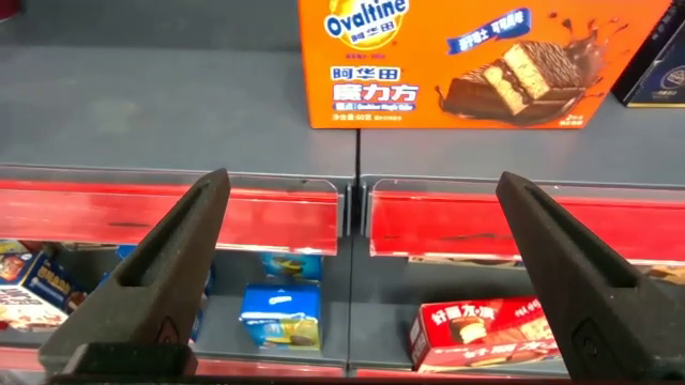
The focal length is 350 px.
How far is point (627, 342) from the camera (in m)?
0.07
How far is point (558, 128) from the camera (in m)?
0.23
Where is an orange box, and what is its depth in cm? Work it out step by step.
Position in the image: (426, 63)
Edges: (304, 64), (626, 64)
Apparent size = 626 - 304 = 322 px
Real size ≈ 18.1 cm
Depth = focal length × real size / apparent size = 350 × 18.1 / 322 = 19.7 cm
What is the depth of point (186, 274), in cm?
8.8
